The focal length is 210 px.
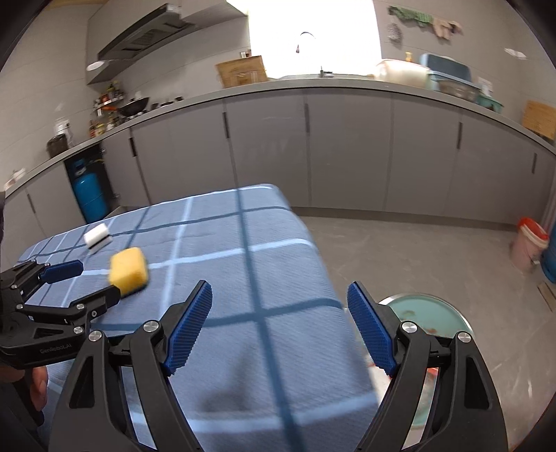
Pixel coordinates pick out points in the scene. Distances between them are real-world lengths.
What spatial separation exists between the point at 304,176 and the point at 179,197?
88.2 centimetres

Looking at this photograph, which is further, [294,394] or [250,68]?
[250,68]

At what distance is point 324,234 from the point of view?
3.672ft

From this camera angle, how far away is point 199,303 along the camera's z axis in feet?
0.320

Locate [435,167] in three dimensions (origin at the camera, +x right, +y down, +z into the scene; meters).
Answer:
(0.829, -0.325, 0.877)

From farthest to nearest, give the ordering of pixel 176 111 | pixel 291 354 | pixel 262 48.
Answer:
pixel 262 48 → pixel 176 111 → pixel 291 354

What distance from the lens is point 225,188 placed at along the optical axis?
4.155 feet

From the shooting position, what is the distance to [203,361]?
153 mm

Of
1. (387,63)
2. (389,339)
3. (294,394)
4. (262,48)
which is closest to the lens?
(389,339)

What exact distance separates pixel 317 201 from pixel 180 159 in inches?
35.23

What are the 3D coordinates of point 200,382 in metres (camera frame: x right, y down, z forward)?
(-0.065, 0.127, 0.135)

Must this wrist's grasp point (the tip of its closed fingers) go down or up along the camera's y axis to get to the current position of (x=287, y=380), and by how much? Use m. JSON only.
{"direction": "down", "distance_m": 0.080}

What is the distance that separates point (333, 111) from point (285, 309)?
38.02 inches

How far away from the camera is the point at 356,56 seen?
1.071 metres

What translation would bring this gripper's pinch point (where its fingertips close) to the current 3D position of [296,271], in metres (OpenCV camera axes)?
(0.019, 0.011, 0.110)

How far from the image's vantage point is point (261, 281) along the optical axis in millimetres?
230

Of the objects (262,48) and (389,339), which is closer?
(389,339)

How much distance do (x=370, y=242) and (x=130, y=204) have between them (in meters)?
1.879

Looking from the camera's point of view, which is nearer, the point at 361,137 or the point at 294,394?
the point at 294,394

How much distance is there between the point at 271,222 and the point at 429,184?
1.057 metres

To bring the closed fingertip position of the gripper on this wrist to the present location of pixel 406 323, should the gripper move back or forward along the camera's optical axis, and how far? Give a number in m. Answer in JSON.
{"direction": "back", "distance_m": 0.060}

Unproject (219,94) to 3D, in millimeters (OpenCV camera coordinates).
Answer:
(-312, -704, 934)

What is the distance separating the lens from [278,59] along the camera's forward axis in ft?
3.944

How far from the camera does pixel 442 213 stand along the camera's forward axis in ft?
3.294

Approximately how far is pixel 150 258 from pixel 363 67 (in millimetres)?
1639

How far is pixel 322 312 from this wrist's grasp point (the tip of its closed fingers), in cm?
8.3

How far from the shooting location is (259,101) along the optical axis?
3.059 feet
